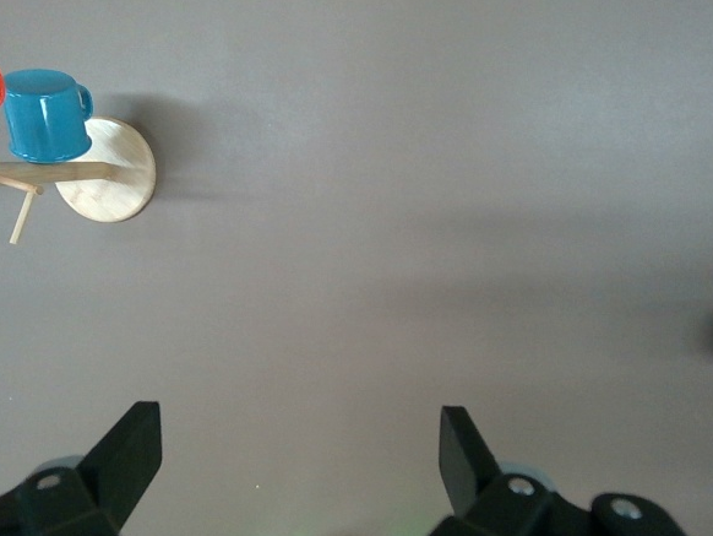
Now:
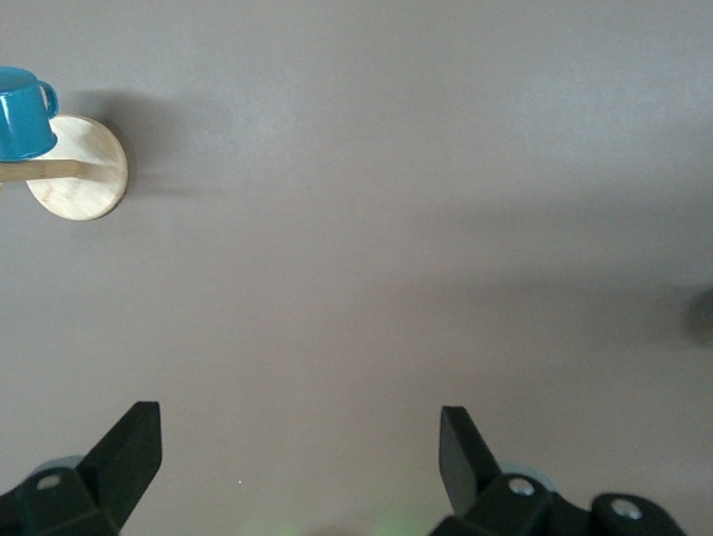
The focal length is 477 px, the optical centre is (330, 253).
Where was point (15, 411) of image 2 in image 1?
[35, 410]
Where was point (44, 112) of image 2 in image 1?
[80, 115]
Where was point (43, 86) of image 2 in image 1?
[80, 89]
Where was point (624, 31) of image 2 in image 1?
[655, 46]
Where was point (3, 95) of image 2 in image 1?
[43, 97]
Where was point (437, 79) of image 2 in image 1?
[467, 90]
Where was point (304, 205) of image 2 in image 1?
[330, 212]
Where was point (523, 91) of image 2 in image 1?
[552, 104]
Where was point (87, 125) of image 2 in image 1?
[117, 128]
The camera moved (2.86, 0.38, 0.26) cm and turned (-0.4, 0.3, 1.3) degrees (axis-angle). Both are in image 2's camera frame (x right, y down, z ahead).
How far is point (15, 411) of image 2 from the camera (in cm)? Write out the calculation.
Same point in image 1: (35, 410)
Lens distortion: small
With the camera's turn undone = (35, 410) rotated by (0.4, -0.3, -1.3) degrees = (36, 413)
Shift in x = 36 - 15 = 21 px
Pixels from centre = 36 - 330 = -294 px
Depth = (focal length * move right - pixels from centre * move ahead) / shift = (477 * 2.86 - (-294) * 0.26) / 21 = (1364.22 - (-76.44)) / 21 = 1440.66 / 21 = 68.6 cm
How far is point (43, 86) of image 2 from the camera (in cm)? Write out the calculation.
Same point in image 1: (80, 89)
Lens distortion: small
With the camera's turn undone = (80, 89) rotated by (0.4, -0.3, -1.3) degrees = (72, 91)
Shift in x = 72 - 43 = 29 px
Pixels from centre = 72 - 330 = -258 px
Depth = (focal length * move right - pixels from centre * move ahead) / shift = (477 * 2.86 - (-258) * 0.26) / 29 = (1364.22 - (-67.08)) / 29 = 1431.3 / 29 = 49.4 cm
